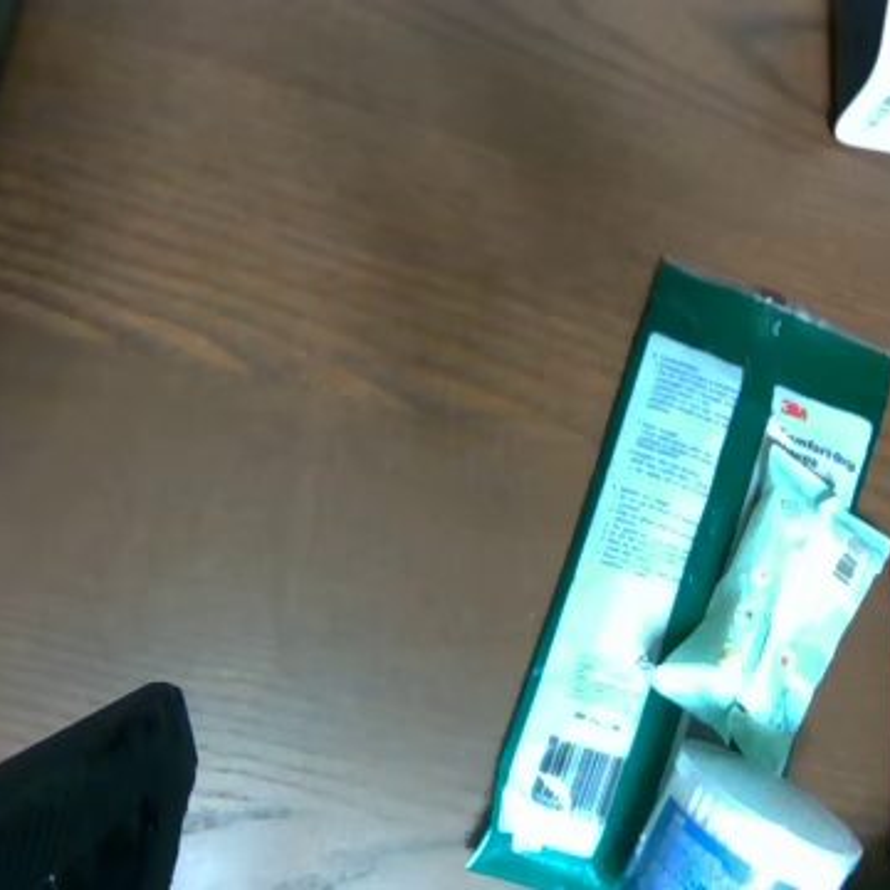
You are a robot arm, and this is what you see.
When the barcode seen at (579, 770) is dragged toward the photo's centre, which side of it trails, left or right?
Answer:
right
To avoid crossing, the arm entering from the image's right edge should take which object, the packet seen at (745, 668) or the barcode?
Answer:
the packet
